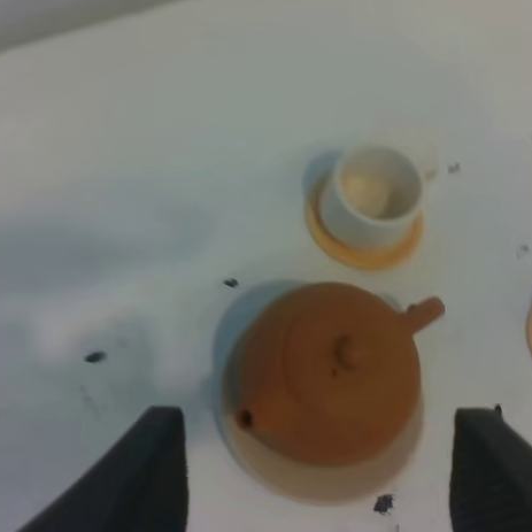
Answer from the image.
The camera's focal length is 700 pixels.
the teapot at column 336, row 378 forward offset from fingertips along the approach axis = 16 centimeters
